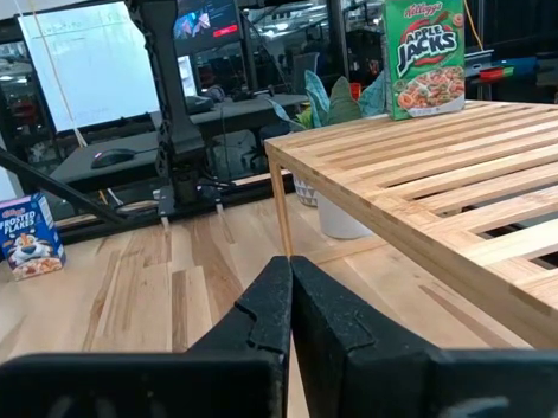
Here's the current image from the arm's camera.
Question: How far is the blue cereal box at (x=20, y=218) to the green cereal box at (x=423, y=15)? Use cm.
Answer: Around 60.3 centimeters, point to point.

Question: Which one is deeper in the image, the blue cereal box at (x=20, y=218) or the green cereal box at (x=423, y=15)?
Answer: That's the blue cereal box.

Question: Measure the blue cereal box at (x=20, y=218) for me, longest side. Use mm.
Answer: 124 millimeters or so.

